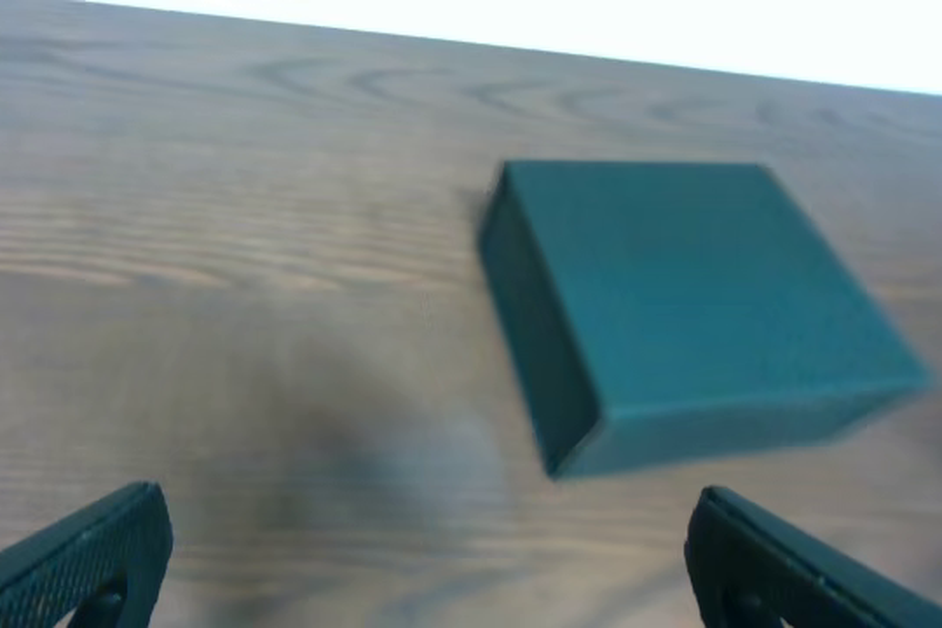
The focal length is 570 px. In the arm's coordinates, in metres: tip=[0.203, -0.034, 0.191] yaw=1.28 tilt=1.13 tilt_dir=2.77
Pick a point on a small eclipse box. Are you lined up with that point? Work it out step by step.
Small eclipse box: pixel (705, 342)
Spot straight below the gripper: below the picture
Gap right in the picture ≈ 0.167 m
Gap up in the picture ≈ 0.136 m
Picture right, in the arm's axes = (cos(yaw), sin(yaw)) = (cos(1.28), sin(1.28)) = (0.287, 0.958)
Picture up, in the arm's axes = (-sin(yaw), cos(yaw)) = (-0.958, 0.287)
Move = gap right · picture right + gap up · picture up = 0.167 · (0.287, 0.958) + 0.136 · (-0.958, 0.287) = (-0.082, 0.199) m
Goal = tip + move = (0.203, -0.034) + (-0.082, 0.199) = (0.121, 0.165) m
Length of the move = √((-0.082)² + 0.199²) = 0.215 m
Lined up (within 0.02 m)? 0.215 ≥ 0.02, so no
